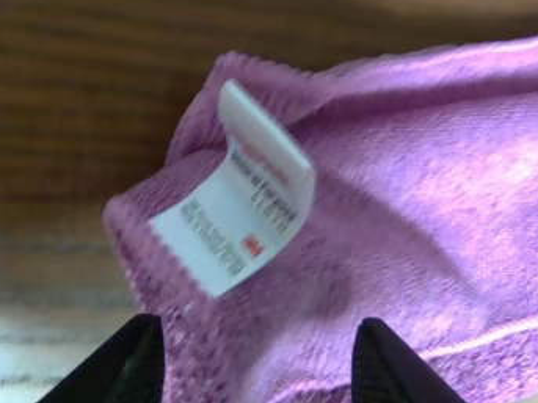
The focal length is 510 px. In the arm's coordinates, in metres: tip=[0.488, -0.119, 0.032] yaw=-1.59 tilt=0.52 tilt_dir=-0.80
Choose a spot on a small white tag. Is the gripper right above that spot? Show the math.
Small white tag: pixel (239, 217)
Where the gripper would land: (239, 328)
Offset right in the picture ≈ -0.002 m
Offset up in the picture ≈ 0.024 m
Picture right, in the arm's axes = (cos(yaw), sin(yaw)) = (cos(-1.59), sin(-1.59)) = (-0.019, -1.000)
Picture up, in the arm's axes = (-sin(yaw), cos(yaw)) = (1.000, -0.019)
Move = offset right * picture right + offset up * picture up = -0.002 * (-0.019, -1.000) + 0.024 * (1.000, -0.019) = (0.024, 0.002) m
New position = tip + move = (0.488, -0.119) + (0.024, 0.002) = (0.512, -0.117) m
Length of the move = sqrt(0.024^2 + 0.002^2) = 0.024 m
Lined up (within 0.02 m)? 0.024 >= 0.02, so no
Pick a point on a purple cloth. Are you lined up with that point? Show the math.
Purple cloth: pixel (527, 228)
Where the gripper would land: (239, 328)
Offset right in the picture ≈ 0.099 m
Offset up in the picture ≈ 0.009 m
Picture right, in the arm's axes = (cos(yaw), sin(yaw)) = (cos(-1.59), sin(-1.59)) = (-0.019, -1.000)
Picture up, in the arm's axes = (-sin(yaw), cos(yaw)) = (1.000, -0.019)
Move = offset right * picture right + offset up * picture up = 0.099 * (-0.019, -1.000) + 0.009 * (1.000, -0.019) = (0.007, -0.099) m
New position = tip + move = (0.488, -0.119) + (0.007, -0.099) = (0.495, -0.218) m
Length of the move = sqrt(0.007^2 + (-0.099)^2) = 0.099 m
Lined up (within 0.02 m)? 0.099 >= 0.02, so no
